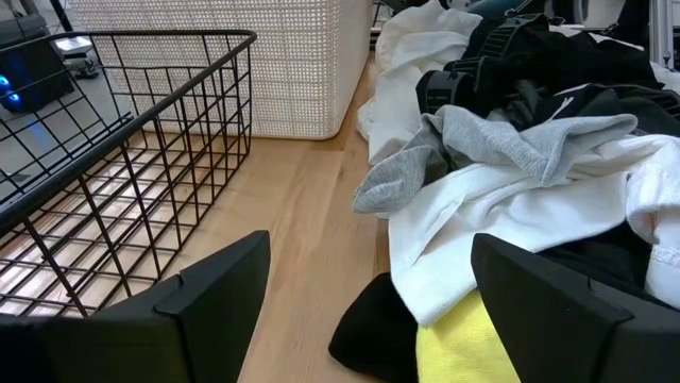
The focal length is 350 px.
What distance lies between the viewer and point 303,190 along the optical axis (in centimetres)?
32.1

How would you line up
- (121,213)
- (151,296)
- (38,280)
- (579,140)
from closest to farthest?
(151,296)
(579,140)
(38,280)
(121,213)

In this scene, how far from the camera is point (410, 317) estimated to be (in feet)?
0.666

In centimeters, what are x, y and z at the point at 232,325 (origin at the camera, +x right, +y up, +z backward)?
(-2.5, -3.0, -7.8)

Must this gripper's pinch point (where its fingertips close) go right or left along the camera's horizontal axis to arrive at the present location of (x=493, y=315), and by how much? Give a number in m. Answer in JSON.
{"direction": "right", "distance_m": 0.032}

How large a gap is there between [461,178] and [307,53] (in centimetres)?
19.8

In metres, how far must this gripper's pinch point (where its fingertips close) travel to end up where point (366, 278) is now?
0.138

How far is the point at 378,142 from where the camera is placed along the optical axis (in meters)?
0.355

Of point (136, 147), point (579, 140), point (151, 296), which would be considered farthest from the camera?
point (136, 147)

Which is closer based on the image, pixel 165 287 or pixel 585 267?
pixel 165 287

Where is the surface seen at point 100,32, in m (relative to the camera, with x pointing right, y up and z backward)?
(-0.251, 0.168, -0.353)

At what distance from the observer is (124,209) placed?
12.58 inches

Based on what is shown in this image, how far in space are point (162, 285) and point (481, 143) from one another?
0.197m

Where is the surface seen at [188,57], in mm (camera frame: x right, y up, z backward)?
(-162, 144, -361)

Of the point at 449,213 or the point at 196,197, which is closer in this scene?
the point at 449,213

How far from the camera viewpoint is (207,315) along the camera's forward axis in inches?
2.63

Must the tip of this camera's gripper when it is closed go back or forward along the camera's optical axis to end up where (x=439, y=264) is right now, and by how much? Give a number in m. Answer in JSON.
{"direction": "forward", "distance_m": 0.062}

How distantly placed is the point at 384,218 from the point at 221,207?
0.480 ft

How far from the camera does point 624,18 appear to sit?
635 millimetres

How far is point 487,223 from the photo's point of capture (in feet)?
0.689

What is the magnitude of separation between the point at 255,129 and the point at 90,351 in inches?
15.34

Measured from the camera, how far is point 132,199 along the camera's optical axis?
332 mm

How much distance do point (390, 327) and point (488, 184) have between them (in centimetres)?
10.9

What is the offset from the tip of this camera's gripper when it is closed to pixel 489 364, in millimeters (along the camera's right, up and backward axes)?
(50, -50, -29)

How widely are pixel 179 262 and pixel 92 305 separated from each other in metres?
0.060

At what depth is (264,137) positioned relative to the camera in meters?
0.408

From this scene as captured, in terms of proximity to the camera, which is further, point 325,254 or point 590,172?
point 325,254
